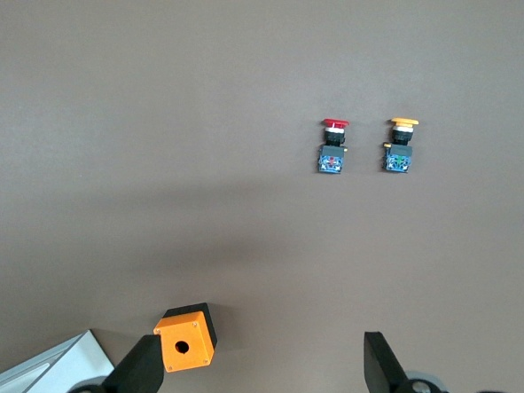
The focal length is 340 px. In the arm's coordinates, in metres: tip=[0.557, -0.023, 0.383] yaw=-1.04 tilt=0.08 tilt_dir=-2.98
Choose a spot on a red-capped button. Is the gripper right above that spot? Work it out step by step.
Red-capped button: pixel (334, 146)
Spot straight below the gripper: (283, 205)
Offset right in the image ≈ 0.076 m
Offset up in the image ≈ 0.091 m
Image right, in the arm's axes = (cos(yaw), sin(yaw)) = (cos(-1.04), sin(-1.04)) = (0.506, -0.862)
Image up, in the arm's axes = (-sin(yaw), cos(yaw)) = (0.862, 0.506)
Move = offset right × image right + offset up × image up = 0.076 × (0.506, -0.862) + 0.091 × (0.862, 0.506) = (0.117, -0.019) m
Target = tip + move = (0.557, -0.023) + (0.117, -0.019) = (0.674, -0.042) m
Distance to move = √(0.117² + (-0.019)²) = 0.119 m
Lined up (within 0.02 m)? 0.119 ≥ 0.02, so no
